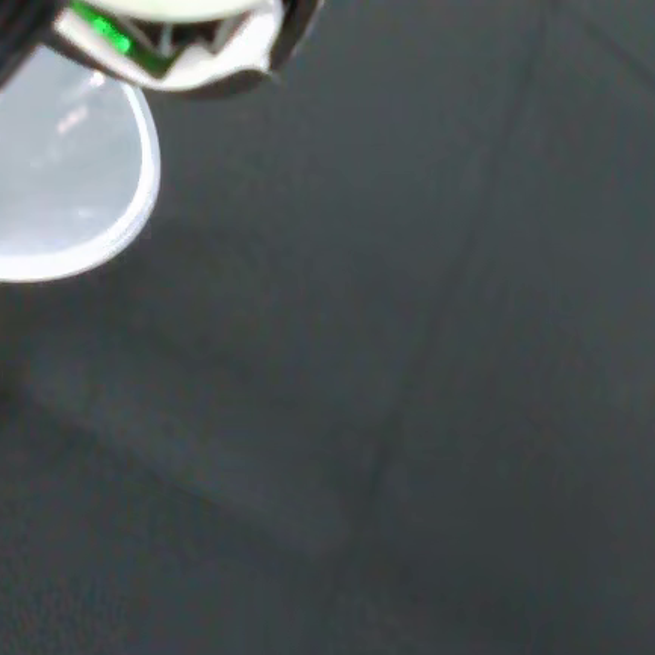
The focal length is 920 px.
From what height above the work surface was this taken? 13.4 inches
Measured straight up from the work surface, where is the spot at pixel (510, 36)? 0.0 inches
